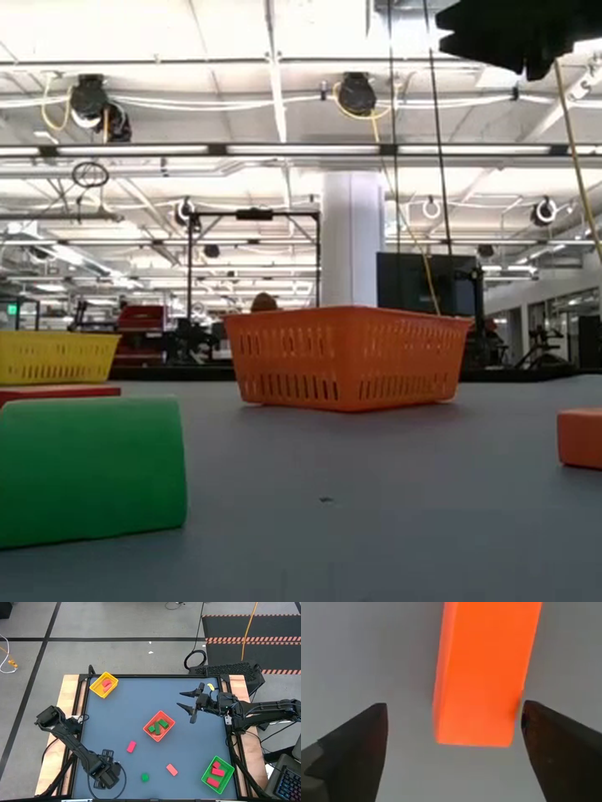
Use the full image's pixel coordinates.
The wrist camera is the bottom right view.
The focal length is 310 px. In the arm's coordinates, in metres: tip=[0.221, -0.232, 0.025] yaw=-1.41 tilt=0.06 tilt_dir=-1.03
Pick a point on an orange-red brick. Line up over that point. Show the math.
Orange-red brick: pixel (488, 659)
Where the gripper would land: (451, 707)
Gap right in the image ≈ 0.013 m
Gap up in the image ≈ 0.020 m
Image right, in the arm's axes = (cos(yaw), sin(yaw)) = (cos(-1.41), sin(-1.41)) = (0.160, -0.987)
Image up, in the arm's axes = (-sin(yaw), cos(yaw)) = (0.987, 0.160)
Move = gap right × image right + gap up × image up = 0.013 × (0.160, -0.987) + 0.020 × (0.987, 0.160) = (0.022, -0.010) m
Goal = tip + move = (0.221, -0.232) + (0.022, -0.010) = (0.243, -0.242) m
Length of the move = √(0.022² + (-0.010)²) = 0.024 m
Lined up to begin with (within 0.02 m)? 0.024 ≥ 0.02, so no
